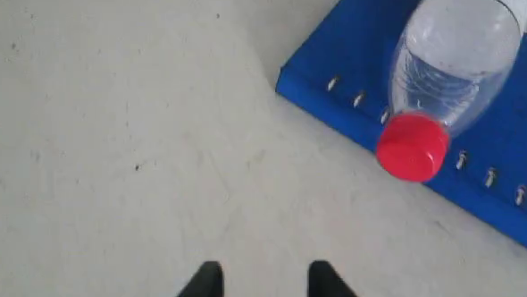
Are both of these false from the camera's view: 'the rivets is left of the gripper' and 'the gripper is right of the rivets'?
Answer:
yes
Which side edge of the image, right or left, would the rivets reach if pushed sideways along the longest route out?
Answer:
left
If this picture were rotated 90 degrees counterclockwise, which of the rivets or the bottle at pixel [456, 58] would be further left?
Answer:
the bottle
